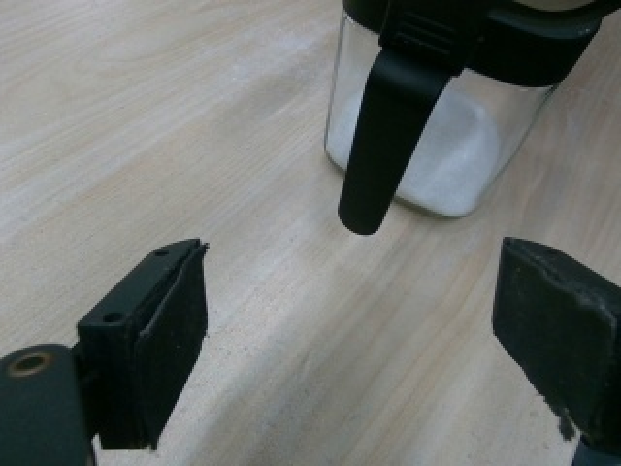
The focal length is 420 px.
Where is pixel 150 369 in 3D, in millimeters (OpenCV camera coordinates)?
(-26, 23, 70)

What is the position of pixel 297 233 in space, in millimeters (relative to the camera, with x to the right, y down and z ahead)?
(-5, 0, 165)

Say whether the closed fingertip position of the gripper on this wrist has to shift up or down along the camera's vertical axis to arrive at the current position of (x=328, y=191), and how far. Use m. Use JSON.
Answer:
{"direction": "up", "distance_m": 0.024}

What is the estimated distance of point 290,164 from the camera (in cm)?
18.6

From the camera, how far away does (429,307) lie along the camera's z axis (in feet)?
0.497

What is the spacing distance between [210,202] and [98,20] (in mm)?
149

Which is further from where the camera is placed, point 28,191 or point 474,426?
point 28,191

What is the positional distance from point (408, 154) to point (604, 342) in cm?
6.9

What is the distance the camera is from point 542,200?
18.7 centimetres

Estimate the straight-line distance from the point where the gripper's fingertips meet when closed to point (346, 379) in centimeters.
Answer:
4.6

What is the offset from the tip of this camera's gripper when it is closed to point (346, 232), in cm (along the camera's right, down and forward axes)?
(0.2, -0.7, 5.6)

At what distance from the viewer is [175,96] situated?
0.667 feet

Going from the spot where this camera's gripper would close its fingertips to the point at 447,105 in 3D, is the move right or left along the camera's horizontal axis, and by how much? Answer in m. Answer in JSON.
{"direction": "right", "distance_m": 0.032}

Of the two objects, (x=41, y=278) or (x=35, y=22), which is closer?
(x=41, y=278)

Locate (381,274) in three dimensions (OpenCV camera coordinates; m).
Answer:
(0.027, 0.016, 0.158)

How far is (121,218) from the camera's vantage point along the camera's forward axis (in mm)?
161

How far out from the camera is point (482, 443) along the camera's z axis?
126 millimetres

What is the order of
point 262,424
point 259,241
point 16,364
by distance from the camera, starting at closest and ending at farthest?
point 16,364, point 262,424, point 259,241

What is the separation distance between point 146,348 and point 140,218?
0.342 ft

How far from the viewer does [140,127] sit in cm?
19.0

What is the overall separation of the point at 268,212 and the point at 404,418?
90 millimetres

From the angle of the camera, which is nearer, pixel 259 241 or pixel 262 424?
pixel 262 424

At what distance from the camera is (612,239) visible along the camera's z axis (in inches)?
6.94

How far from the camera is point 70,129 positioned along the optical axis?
18.4 centimetres

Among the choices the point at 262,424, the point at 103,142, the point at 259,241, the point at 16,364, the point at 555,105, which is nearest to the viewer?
the point at 16,364

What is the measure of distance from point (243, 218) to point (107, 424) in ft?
0.347

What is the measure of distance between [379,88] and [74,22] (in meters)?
0.208
